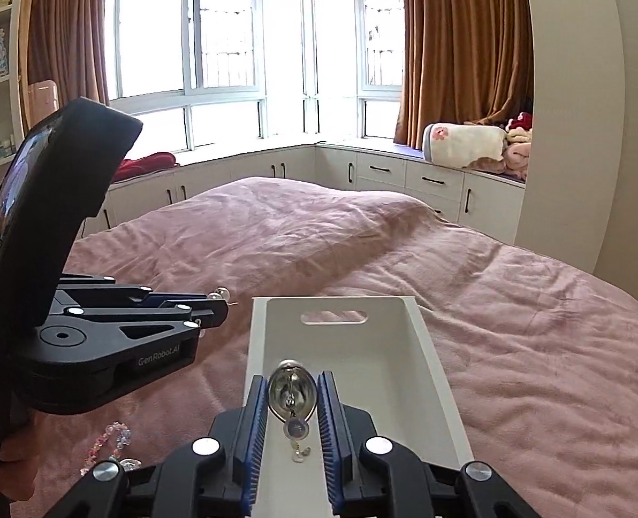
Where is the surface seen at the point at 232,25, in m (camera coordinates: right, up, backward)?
(-0.633, 1.912, -2.091)

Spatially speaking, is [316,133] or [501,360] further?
[316,133]

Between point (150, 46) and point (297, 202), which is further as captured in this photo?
point (150, 46)

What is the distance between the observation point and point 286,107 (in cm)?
276.9

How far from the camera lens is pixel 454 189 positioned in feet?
5.474

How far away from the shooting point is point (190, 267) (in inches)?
26.21

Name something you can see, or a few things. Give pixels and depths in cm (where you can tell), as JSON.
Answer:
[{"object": "tray", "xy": [423, 350], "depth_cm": 30.6}, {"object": "colourful bead bracelet", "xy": [112, 429]}, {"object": "silver teardrop earring", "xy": [291, 391], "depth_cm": 11.1}]

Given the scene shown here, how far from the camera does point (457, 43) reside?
1.710 meters

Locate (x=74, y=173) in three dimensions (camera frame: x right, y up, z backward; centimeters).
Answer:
(-7.3, 2.9, -7.8)

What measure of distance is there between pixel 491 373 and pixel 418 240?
410 mm

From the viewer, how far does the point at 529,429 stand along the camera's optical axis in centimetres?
30.6

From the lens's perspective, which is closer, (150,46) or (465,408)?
(465,408)

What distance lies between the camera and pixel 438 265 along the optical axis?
2.136 feet

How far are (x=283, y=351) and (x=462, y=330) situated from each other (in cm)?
28.4

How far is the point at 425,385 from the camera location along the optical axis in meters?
0.289

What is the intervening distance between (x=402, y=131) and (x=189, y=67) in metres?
1.605

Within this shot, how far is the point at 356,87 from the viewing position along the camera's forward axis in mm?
2493

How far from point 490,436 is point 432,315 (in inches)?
9.25
